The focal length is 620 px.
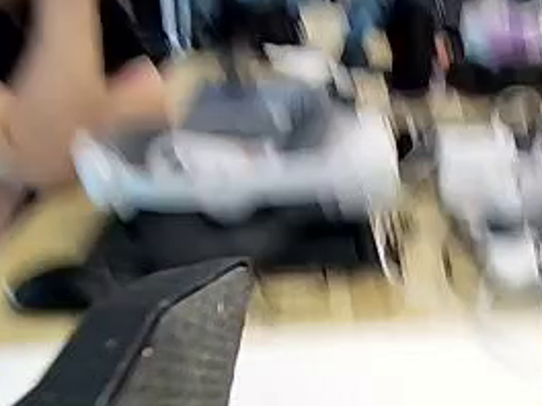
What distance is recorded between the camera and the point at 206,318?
0.084 m

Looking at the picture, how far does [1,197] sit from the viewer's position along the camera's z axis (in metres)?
0.762

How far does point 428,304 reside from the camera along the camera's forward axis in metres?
0.495

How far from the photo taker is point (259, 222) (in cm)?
61.0

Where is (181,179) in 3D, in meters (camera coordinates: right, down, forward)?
(-0.077, -0.020, 0.590)

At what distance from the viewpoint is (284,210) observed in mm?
594

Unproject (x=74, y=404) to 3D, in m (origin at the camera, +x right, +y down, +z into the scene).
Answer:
(-0.018, 0.020, 0.063)

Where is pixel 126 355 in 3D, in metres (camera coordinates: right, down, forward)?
(-0.015, 0.016, 0.068)

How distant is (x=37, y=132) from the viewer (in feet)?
2.343

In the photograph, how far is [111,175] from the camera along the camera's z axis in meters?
0.603

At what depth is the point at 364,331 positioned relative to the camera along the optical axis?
46.8cm

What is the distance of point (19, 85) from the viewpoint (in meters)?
0.725
